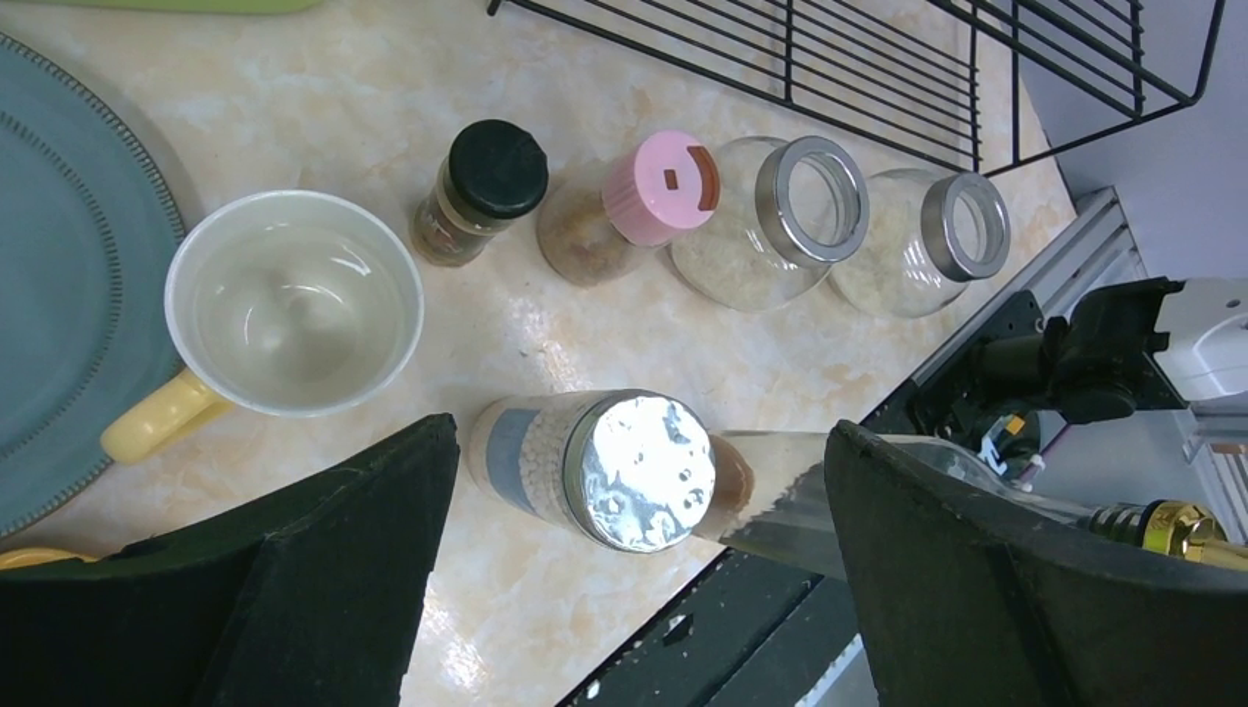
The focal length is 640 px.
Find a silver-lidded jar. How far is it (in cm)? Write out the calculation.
Pixel: (590, 457)
Edges: (575, 530), (609, 391)
Apparent span = sqrt((609 - 575)**2 + (530 - 391)**2) = 143 px
Actual span ~ 5.0 cm
Distance = focal length * actual span / apparent span = 640 * 5.0 / 143 = 22.4 cm
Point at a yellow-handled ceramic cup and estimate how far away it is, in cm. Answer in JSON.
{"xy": [292, 286], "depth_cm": 30.7}
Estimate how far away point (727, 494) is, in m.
0.330
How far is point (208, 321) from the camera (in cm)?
22.3
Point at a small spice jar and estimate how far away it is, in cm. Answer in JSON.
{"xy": [492, 176], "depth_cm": 25.3}
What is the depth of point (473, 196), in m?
0.250
